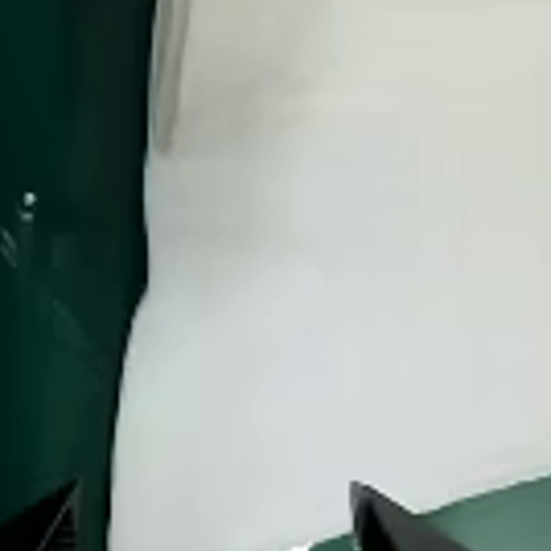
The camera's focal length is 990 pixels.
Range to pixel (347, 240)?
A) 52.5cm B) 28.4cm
B

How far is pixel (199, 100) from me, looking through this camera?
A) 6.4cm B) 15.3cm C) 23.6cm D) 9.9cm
C

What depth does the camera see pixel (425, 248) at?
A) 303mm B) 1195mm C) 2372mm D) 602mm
A

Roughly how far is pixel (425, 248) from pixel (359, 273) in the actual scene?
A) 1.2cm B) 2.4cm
B

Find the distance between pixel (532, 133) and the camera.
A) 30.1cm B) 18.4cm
A

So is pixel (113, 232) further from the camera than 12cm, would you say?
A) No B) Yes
B

